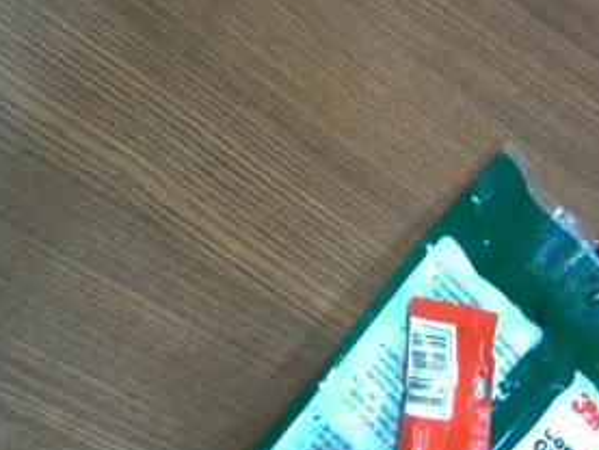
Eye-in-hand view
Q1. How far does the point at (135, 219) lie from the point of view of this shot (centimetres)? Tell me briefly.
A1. 22.7 cm or so.

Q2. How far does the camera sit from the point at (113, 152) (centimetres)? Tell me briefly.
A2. Depth: 22.5 cm.

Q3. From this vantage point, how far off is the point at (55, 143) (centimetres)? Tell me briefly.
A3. Around 21.9 cm.

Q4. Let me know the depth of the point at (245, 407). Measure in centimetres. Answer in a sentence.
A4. The depth is 23.6 cm.

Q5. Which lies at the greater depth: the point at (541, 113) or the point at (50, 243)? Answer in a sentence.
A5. The point at (541, 113) sits farther back.

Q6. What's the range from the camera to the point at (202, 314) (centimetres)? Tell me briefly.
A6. Approximately 23.3 cm.

